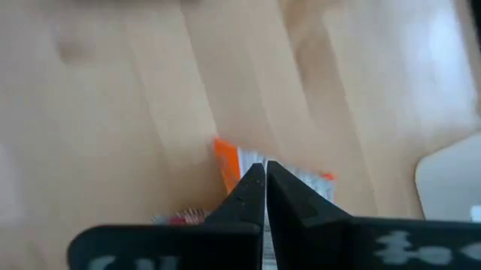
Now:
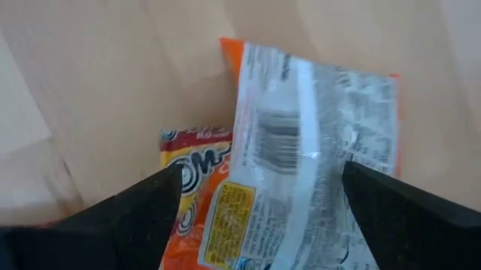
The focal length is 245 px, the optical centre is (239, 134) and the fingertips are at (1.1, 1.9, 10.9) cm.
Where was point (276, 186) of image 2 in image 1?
out of view
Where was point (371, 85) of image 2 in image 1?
[318, 181]
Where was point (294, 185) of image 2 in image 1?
out of view
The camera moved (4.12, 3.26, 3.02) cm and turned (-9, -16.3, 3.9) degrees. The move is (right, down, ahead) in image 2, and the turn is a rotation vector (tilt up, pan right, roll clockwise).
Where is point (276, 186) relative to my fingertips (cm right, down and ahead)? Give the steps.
In image 1: out of view, so can't triangulate
Estimated depth ~ 10.4 cm
Right of the camera = (x - centre x) * depth / focal length = (276 - 239) * 10.4 / 245 = 1.6 cm
Down from the camera = (y - centre y) * depth / focal length = (186 - 134) * 10.4 / 245 = 2.2 cm
Offset = (right, down, depth) - fingertips = (1.6, 2.2, 10.4) - (1.1, 1.9, 10.9) = (0.5, 0.3, -0.5) cm
Would the fingertips close on that exact spot? yes
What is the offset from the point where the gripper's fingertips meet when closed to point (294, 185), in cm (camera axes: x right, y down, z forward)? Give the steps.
In image 1: out of view, so can't triangulate
Estimated depth ~ 10.4 cm
Right of the camera = (x - centre x) * depth / focal length = (294 - 239) * 10.4 / 245 = 2.3 cm
Down from the camera = (y - centre y) * depth / focal length = (185 - 134) * 10.4 / 245 = 2.2 cm
Offset = (right, down, depth) - fingertips = (2.3, 2.2, 10.4) - (1.1, 1.9, 10.9) = (1.2, 0.3, -0.5) cm
Would the fingertips close on that exact spot? yes
